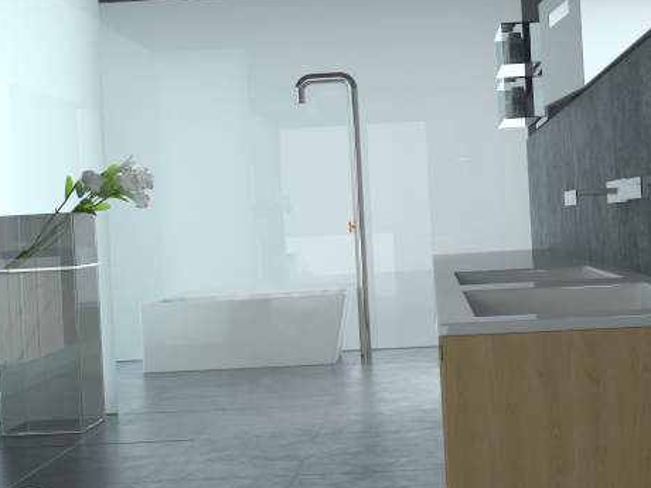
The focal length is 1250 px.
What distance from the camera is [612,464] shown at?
8.84 feet

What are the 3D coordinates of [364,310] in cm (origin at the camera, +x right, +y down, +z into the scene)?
(38, 65, 1227)

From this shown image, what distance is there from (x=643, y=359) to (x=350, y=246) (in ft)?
34.0

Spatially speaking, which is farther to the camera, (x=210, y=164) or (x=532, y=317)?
(x=210, y=164)

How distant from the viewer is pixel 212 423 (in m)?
8.65

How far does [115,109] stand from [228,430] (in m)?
5.78

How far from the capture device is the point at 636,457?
2.69 meters

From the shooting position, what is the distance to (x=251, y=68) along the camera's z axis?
13.1 meters

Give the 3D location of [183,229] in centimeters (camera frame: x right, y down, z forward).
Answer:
(-148, -15, 1317)

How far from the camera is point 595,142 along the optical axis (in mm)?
5366

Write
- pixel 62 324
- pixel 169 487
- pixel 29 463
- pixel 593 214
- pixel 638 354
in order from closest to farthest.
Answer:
pixel 638 354
pixel 593 214
pixel 169 487
pixel 29 463
pixel 62 324

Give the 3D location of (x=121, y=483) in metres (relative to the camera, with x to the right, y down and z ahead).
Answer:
(-1.09, 1.27, 6.77)

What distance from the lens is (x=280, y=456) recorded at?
727 centimetres

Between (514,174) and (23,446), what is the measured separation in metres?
6.44

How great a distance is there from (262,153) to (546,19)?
7110 millimetres

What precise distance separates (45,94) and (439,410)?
3.71 m

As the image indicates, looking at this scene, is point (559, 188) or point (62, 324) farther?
point (62, 324)

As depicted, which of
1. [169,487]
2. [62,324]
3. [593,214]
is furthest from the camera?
[62,324]

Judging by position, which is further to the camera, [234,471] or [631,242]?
[234,471]

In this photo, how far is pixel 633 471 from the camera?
8.82 ft

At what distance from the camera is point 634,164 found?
14.4 ft

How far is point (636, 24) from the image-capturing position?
4074 mm

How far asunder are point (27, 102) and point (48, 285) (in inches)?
62.4
